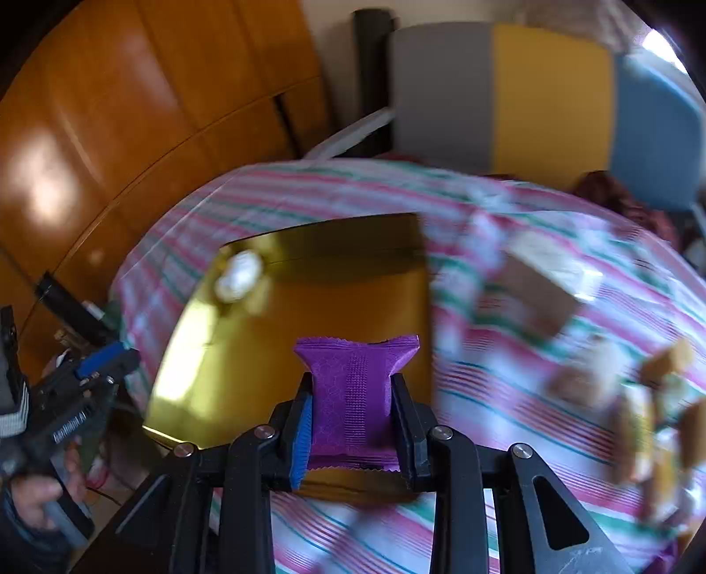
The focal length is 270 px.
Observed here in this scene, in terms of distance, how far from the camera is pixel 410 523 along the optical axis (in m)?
0.187

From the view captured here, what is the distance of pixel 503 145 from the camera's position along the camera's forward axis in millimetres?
549

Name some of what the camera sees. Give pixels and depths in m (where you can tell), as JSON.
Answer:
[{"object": "purple snack packet", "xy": [353, 384], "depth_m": 0.103}, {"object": "gold tray", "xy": [274, 353]}, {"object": "white box", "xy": [542, 282]}]

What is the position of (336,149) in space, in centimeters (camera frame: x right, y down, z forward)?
(-5.0, -50.6, 75.7)

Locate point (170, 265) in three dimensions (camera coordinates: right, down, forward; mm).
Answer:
(-456, -108, 565)

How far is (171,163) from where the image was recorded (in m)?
0.733

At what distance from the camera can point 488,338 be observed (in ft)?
0.894

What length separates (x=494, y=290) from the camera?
30.5 cm

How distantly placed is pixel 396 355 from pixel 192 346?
1.127ft

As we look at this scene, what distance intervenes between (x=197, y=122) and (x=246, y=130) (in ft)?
0.780

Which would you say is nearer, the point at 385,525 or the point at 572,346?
the point at 385,525

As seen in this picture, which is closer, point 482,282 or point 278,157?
point 482,282

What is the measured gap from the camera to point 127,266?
67.8cm

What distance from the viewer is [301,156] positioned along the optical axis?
1.205 metres

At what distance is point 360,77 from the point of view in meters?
0.775

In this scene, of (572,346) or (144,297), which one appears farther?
(144,297)

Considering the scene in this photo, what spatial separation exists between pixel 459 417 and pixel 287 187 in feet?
1.998

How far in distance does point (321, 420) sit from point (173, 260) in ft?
2.203
